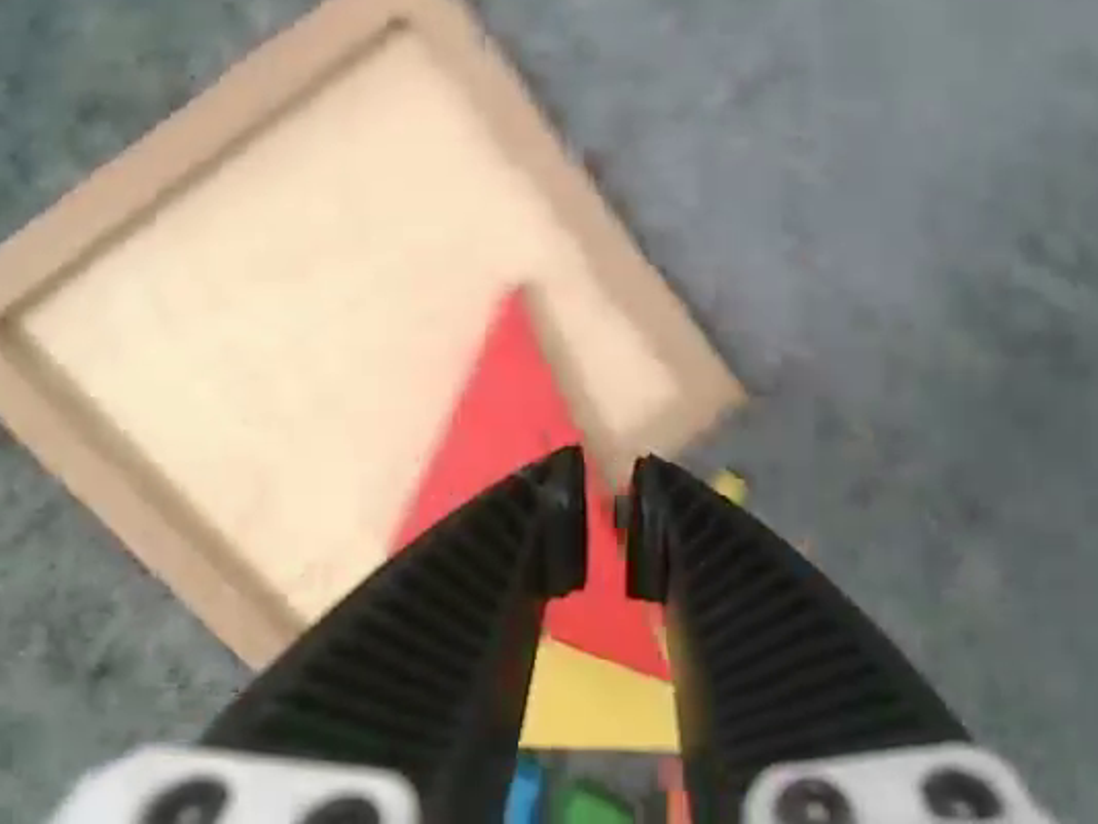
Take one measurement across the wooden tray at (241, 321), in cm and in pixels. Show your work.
True span ≈ 12.3 cm
Opposite edges: (98, 515), (578, 169)
Span in the image = sqrt((578 - 98)^2 + (515 - 169)^2) = 592 px
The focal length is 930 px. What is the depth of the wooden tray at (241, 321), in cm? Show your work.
Depth = focal length * true span / span in the image = 930 * 12.3 / 592 = 19.3 cm
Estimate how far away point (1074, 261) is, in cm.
23.4
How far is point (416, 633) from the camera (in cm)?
9.1
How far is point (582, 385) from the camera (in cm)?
21.4
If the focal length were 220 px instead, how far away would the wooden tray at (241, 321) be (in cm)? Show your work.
Depth = focal length * true span / span in the image = 220 * 12.3 / 592 = 4.6 cm
